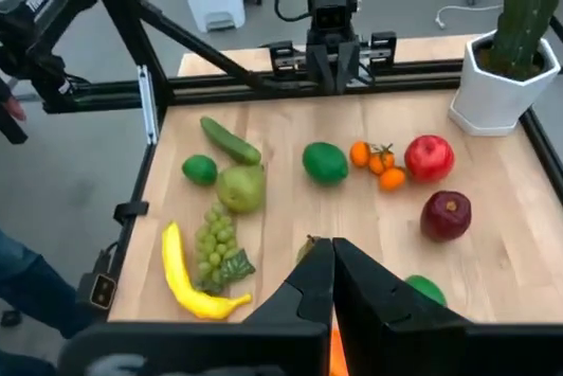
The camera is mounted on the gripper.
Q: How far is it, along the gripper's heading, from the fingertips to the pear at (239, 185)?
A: 41.7 centimetres
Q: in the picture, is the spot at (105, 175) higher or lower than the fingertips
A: higher
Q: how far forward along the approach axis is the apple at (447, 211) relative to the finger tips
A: 34.3 centimetres
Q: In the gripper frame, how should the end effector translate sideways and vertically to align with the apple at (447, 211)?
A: 19.9 centimetres right and 13.6 centimetres down
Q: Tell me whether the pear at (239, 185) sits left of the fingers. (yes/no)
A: yes
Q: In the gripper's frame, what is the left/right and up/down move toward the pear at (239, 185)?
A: 10.1 centimetres left and 12.5 centimetres down
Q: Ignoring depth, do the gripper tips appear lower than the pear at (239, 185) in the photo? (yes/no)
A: yes
